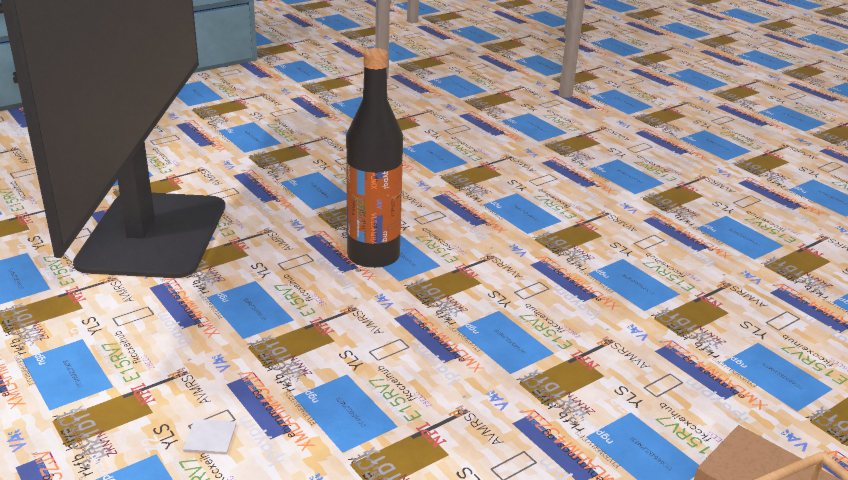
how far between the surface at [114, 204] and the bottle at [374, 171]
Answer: approximately 0.45 m
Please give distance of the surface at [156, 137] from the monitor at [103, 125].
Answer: approximately 0.52 m
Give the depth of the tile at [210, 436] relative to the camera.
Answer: approximately 0.97 m
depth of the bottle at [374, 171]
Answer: approximately 1.19 m
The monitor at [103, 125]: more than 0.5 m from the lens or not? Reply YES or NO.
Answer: YES
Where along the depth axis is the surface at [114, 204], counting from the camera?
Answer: approximately 1.38 m
